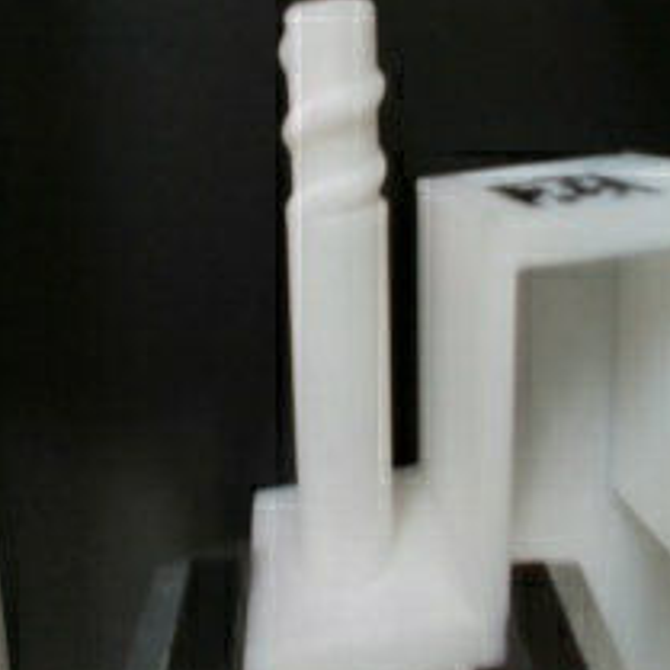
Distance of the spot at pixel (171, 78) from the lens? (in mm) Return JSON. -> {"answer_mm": 81}
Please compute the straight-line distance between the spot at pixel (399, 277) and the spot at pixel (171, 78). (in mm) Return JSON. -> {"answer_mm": 41}
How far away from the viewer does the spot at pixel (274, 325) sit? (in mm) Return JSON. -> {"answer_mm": 90}
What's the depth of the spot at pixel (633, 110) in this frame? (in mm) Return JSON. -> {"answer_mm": 93}
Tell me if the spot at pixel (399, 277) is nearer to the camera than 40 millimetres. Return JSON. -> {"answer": false}
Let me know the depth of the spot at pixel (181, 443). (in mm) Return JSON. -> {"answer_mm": 90}
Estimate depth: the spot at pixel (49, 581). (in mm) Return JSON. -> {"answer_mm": 90}
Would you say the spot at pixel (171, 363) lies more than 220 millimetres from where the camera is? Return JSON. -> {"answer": false}
